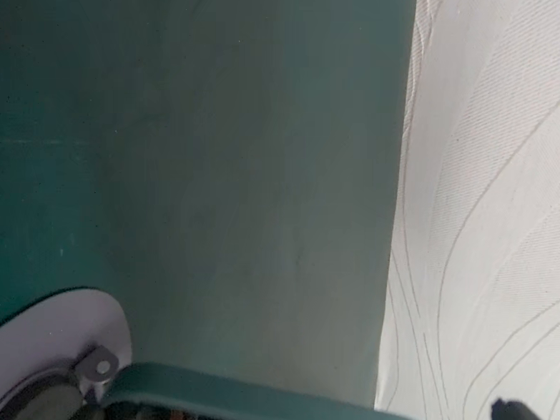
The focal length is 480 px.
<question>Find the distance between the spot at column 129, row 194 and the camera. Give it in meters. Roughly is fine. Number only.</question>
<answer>0.17</answer>
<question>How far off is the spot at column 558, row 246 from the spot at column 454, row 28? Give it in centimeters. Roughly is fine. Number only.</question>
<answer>20</answer>
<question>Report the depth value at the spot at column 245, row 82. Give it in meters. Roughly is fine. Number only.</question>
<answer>0.20</answer>
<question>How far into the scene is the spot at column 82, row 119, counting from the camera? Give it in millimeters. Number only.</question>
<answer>144</answer>
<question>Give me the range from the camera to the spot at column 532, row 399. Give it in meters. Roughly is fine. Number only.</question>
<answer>0.57</answer>
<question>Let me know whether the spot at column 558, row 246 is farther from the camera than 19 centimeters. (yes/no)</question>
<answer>yes</answer>
